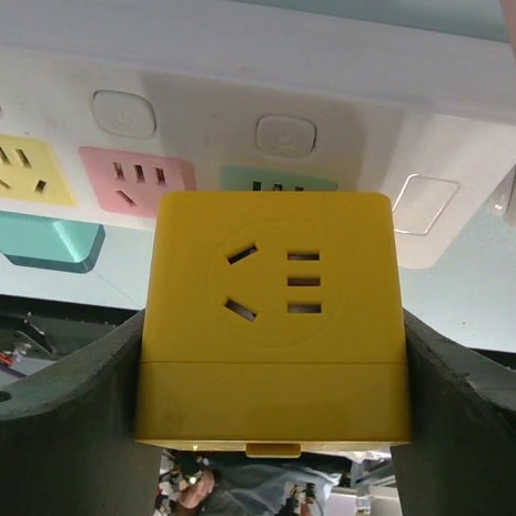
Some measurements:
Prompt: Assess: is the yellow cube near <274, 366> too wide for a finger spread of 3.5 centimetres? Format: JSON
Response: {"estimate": true}

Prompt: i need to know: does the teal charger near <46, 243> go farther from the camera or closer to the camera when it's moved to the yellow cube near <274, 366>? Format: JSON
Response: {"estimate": "closer"}

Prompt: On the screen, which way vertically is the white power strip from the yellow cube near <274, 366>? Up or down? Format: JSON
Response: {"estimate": "up"}

